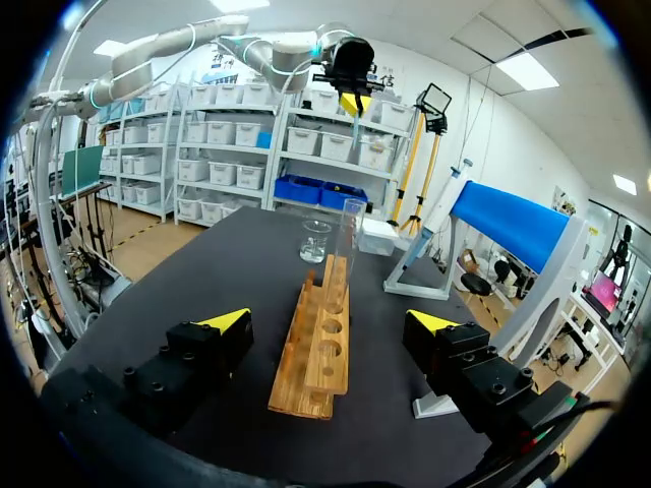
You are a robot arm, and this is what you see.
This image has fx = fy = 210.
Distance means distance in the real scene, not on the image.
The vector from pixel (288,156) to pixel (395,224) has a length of 1.136 m.
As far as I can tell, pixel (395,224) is 1.866 m from the camera.
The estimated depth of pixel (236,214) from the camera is 0.700 m.
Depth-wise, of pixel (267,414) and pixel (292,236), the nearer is pixel (267,414).
